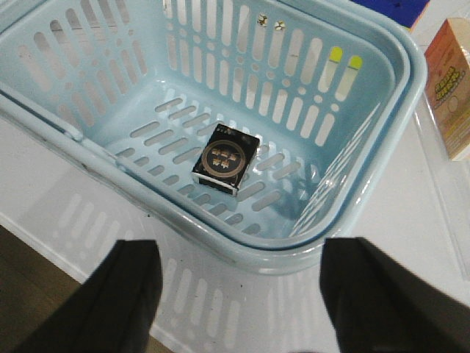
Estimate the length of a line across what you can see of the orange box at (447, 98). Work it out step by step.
Actual size: about 16.1 cm
Opposite edges: (447, 19), (447, 151)
Size in the image = 151 - 19 = 132 px
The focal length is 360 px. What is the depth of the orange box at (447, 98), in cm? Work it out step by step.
Depth = focal length * actual size / size in the image = 360 * 16.1 / 132 = 43.9 cm
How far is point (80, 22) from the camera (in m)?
0.346
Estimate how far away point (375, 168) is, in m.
0.223
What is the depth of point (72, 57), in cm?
35.5
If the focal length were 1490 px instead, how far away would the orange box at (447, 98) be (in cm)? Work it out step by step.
Depth = focal length * actual size / size in the image = 1490 * 16.1 / 132 = 181.7 cm
